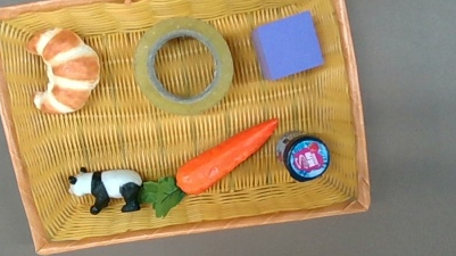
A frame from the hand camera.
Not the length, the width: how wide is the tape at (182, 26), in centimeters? 11 cm
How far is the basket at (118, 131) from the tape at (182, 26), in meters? 0.16 m
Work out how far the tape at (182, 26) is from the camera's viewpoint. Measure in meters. 0.49 m
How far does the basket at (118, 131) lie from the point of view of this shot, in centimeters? 56 cm
